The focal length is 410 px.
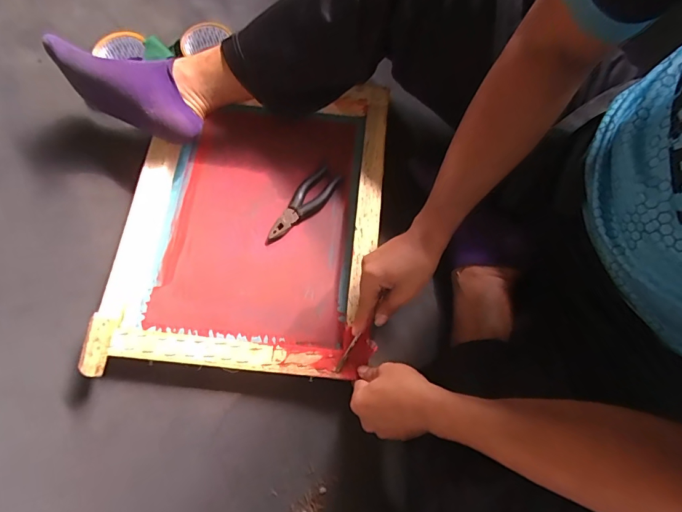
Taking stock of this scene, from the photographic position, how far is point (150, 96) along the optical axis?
0.584 meters

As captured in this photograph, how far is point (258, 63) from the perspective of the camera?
598 mm

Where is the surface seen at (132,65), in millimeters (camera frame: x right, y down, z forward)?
(-296, -270, 579)

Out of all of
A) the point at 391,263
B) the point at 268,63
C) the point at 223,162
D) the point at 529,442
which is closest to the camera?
the point at 529,442

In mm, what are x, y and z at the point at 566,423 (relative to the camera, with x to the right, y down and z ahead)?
(202, 150, 366)

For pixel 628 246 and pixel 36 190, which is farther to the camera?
pixel 36 190

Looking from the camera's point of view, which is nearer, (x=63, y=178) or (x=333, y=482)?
(x=333, y=482)

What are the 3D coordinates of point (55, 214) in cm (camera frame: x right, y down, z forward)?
(-45.9, -6.7, 65.6)

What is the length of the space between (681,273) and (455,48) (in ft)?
1.226

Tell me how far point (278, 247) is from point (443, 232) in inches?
10.28

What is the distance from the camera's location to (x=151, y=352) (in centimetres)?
54.3

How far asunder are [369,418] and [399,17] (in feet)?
1.620

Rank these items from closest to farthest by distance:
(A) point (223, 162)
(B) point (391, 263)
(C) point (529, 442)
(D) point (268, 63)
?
1. (C) point (529, 442)
2. (B) point (391, 263)
3. (D) point (268, 63)
4. (A) point (223, 162)

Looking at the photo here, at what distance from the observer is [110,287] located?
578 millimetres

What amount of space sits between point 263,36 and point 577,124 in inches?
16.98

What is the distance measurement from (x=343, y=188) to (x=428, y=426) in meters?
0.372

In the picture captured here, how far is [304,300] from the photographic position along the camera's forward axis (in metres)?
0.607

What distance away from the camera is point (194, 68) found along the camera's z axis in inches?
23.31

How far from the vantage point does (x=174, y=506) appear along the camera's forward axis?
0.509m

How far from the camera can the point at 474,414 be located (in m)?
0.401

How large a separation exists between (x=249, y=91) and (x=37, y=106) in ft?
1.299

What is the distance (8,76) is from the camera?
27.84 inches

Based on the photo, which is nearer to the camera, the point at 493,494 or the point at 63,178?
the point at 493,494
